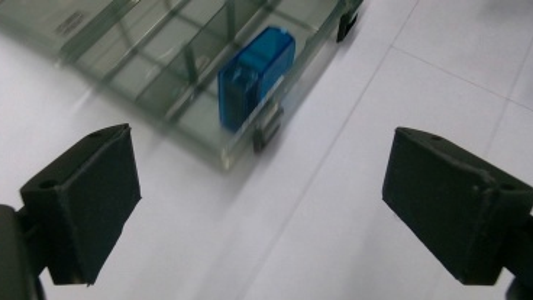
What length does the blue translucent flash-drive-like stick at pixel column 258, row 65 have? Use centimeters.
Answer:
Approx. 6.2 cm.
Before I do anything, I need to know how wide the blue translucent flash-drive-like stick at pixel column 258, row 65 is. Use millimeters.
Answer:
Approx. 28 mm.
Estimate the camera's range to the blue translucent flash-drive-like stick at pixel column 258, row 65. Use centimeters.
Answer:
Approx. 18.0 cm.
